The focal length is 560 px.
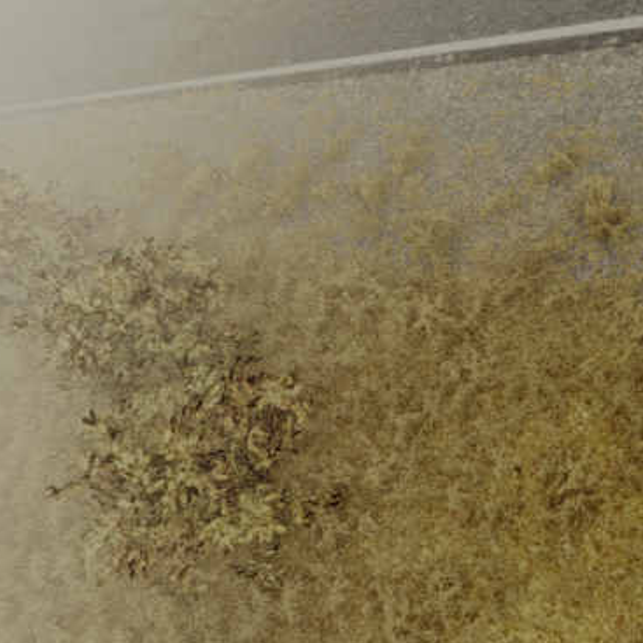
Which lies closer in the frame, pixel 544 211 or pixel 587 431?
pixel 587 431

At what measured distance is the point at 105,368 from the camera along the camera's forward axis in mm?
7832

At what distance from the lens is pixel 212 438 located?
22.3 feet

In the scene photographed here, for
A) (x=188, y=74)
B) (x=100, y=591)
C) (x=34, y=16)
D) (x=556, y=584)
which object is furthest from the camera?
(x=34, y=16)

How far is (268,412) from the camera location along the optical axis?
7577 mm

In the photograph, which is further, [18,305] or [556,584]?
[18,305]

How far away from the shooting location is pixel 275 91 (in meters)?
11.8

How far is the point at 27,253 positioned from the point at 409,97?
23.8 ft

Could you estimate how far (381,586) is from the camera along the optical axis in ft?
19.8

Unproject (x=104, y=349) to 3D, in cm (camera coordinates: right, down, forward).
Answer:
(-286, 42, 762)

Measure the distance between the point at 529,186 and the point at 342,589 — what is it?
18.3ft

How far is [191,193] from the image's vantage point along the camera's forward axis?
11.6 meters

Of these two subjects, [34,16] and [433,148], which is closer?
[433,148]

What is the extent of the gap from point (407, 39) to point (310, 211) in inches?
131

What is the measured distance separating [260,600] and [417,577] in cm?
202

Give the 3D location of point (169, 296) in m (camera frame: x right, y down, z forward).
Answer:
(-2.28, -0.31, 8.71)

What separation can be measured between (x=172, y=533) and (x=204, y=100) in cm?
1027

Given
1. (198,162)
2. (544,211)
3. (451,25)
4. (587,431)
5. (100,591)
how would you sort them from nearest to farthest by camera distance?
(587,431), (544,211), (100,591), (451,25), (198,162)

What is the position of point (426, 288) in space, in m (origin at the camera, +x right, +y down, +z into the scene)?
(1.40, -0.40, 7.43)

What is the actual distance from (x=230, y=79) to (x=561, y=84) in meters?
7.31

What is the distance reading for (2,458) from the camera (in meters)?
11.3

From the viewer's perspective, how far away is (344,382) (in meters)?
7.94

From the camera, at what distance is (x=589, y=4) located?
26.8 feet
